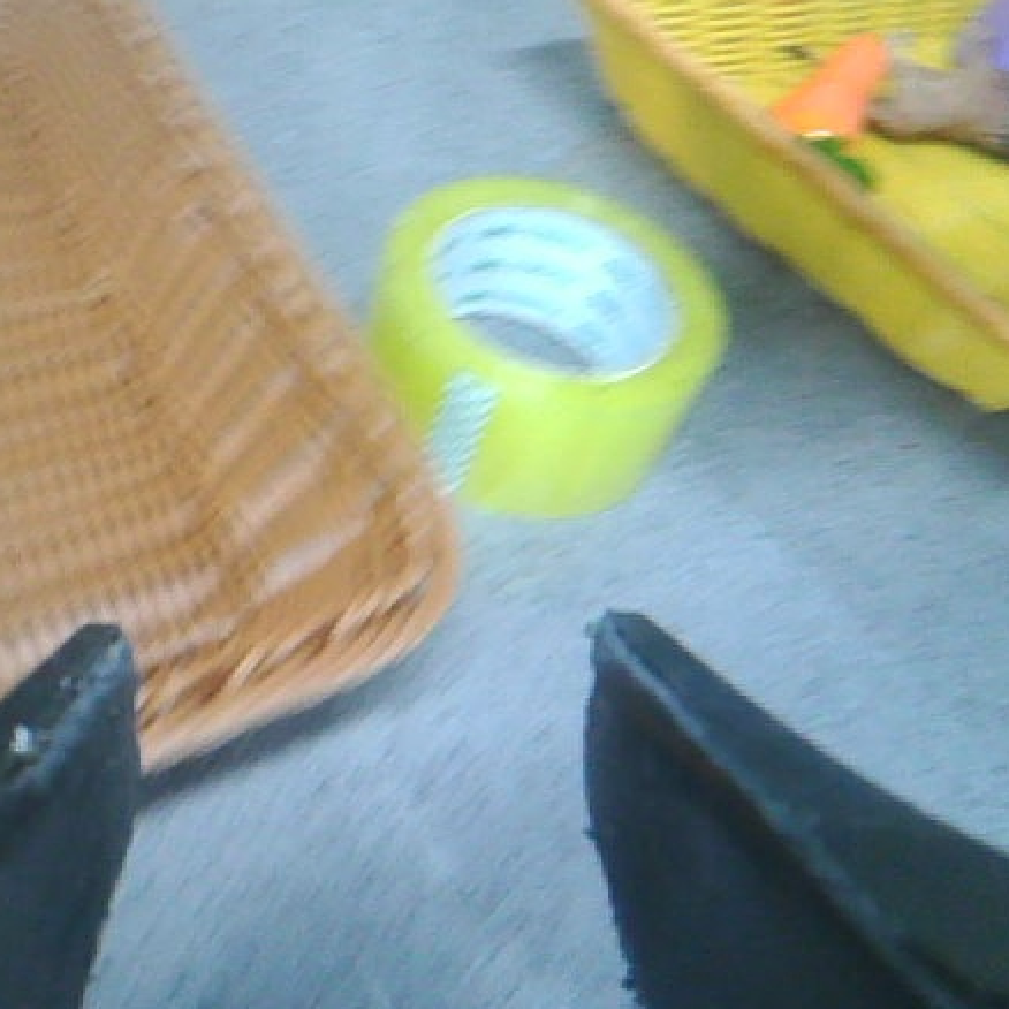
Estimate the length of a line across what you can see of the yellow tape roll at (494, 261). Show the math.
Actual size ~ 10.2 cm
Opposite edges: (387, 252), (671, 432)
Apparent size = sqrt((671 - 387)**2 + (432 - 252)**2) = 336 px
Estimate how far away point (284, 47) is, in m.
0.502
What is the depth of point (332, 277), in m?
0.407
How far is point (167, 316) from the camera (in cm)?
33.0
